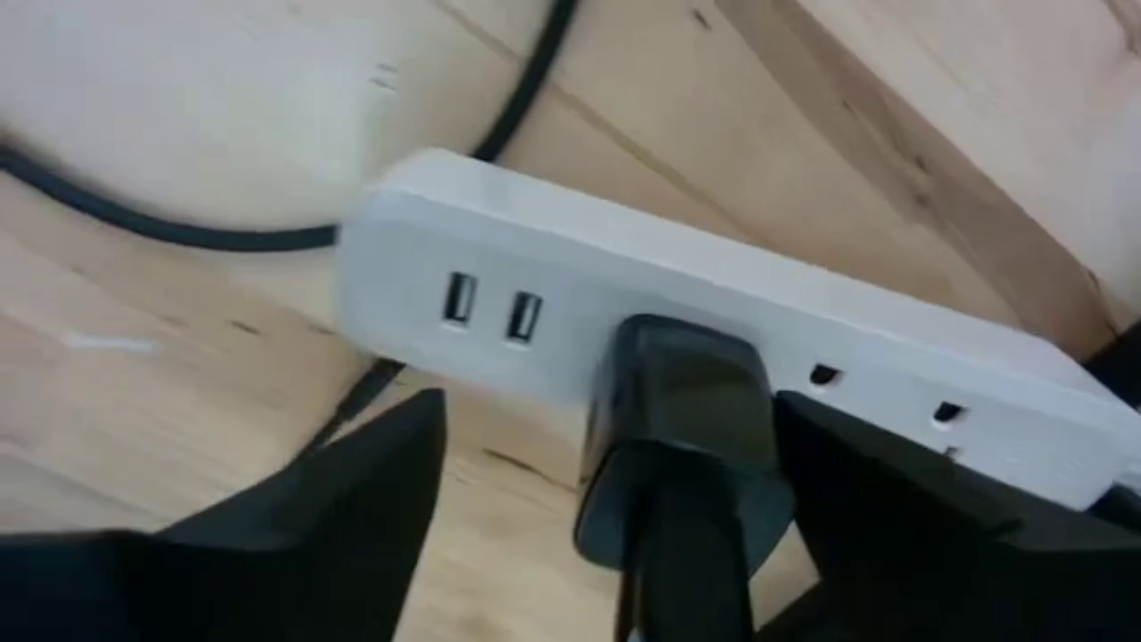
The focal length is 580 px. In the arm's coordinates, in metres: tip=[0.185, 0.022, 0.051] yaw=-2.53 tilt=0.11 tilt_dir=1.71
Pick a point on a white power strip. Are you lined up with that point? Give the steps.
White power strip: pixel (715, 305)
Going straight down, the gripper lands at: (624, 414)
Gap right in the picture ≈ 0.017 m
Gap up in the picture ≈ 0.016 m
Picture right, in the arm's axes = (cos(yaw), sin(yaw)) = (cos(-2.53), sin(-2.53)) = (-0.819, -0.574)
Picture up, in the arm's axes = (-sin(yaw), cos(yaw)) = (0.574, -0.819)
Move = gap right × picture right + gap up × picture up = 0.017 × (-0.819, -0.574) + 0.016 × (0.574, -0.819) = (-0.005, -0.023) m
New position = tip + move = (0.185, 0.022) + (-0.005, -0.023) = (0.180, -0.001) m
Distance to move = √((-0.005)² + (-0.023)²) = 0.024 m
Lined up (within 0.02 m)? 0.024 ≥ 0.02, so no
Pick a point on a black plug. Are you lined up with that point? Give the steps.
Black plug: pixel (687, 428)
Going straight down, the gripper lands at: (624, 414)
Gap right in the picture ≈ 0.008 m
Gap up in the picture ≈ 0.011 m (measured parallel to the ground, though from here the point appears below the landing spot)
Picture right, in the arm's axes = (cos(yaw), sin(yaw)) = (cos(-2.53), sin(-2.53)) = (-0.819, -0.574)
Picture up, in the arm's axes = (-sin(yaw), cos(yaw)) = (0.574, -0.819)
Move = gap right × picture right + gap up × picture up = 0.008 × (-0.819, -0.574) + 0.011 × (0.574, -0.819) = (0.000, -0.014) m
New position = tip + move = (0.185, 0.022) + (0.000, -0.014) = (0.185, 0.008) m
Distance to move = √(0.000² + (-0.014)²) = 0.014 m
Lined up (within 0.02 m)? 0.014 < 0.02, so yes
